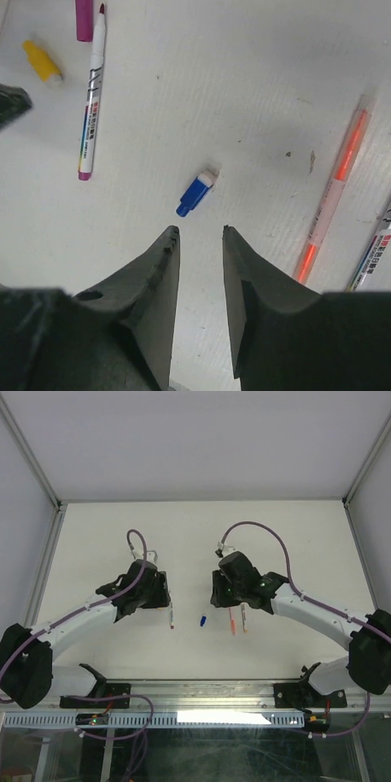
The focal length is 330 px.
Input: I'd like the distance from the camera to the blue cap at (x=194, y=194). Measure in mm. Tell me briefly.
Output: 244 mm or so.
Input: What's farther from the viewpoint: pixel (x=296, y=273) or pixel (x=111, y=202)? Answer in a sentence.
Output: Pixel (x=111, y=202) lies farther out.
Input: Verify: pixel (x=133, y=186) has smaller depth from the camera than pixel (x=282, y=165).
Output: No
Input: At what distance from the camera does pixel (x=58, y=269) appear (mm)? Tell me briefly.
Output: Depth: 324 mm.
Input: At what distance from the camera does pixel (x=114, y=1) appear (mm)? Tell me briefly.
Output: Maybe 243 mm.
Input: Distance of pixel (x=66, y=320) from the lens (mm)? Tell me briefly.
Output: Around 37 mm.
